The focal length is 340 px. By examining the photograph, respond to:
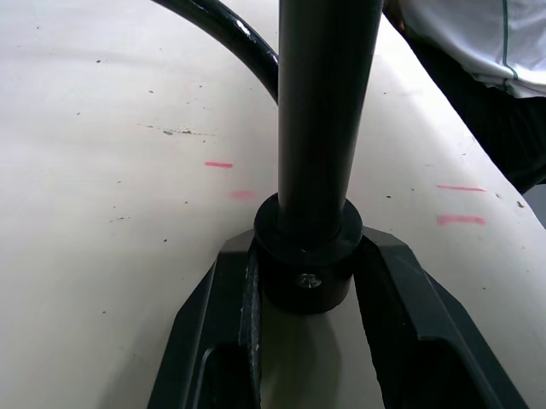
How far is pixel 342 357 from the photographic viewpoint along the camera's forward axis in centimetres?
9.3

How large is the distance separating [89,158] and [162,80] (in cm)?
7.7

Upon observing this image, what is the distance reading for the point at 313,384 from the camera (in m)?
0.088

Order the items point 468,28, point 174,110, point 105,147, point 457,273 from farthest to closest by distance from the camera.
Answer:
point 468,28, point 174,110, point 105,147, point 457,273

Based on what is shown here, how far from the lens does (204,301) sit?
0.068 meters

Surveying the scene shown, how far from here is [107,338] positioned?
0.089m

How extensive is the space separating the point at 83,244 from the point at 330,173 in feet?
0.284

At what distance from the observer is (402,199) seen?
0.146m

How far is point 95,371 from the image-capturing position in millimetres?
83

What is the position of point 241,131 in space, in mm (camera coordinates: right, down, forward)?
(-16, -37, 168)

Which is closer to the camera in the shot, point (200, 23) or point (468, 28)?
point (200, 23)

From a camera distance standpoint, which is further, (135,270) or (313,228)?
(135,270)

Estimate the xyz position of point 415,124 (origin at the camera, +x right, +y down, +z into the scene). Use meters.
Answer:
(0.081, -0.046, 0.192)

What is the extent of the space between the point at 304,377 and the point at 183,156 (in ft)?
0.336

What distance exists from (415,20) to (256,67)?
0.728 meters

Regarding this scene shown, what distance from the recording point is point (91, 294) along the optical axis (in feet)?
0.319

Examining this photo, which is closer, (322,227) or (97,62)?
(322,227)

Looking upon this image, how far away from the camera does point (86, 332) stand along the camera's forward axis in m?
0.089

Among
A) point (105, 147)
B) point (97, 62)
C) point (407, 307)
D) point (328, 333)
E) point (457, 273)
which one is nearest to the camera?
point (407, 307)

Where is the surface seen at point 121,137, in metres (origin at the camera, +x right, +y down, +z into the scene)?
(-0.070, -0.031, 0.152)

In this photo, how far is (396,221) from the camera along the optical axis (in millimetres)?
136

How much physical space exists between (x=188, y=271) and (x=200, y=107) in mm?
103

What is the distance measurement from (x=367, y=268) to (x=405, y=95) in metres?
0.172
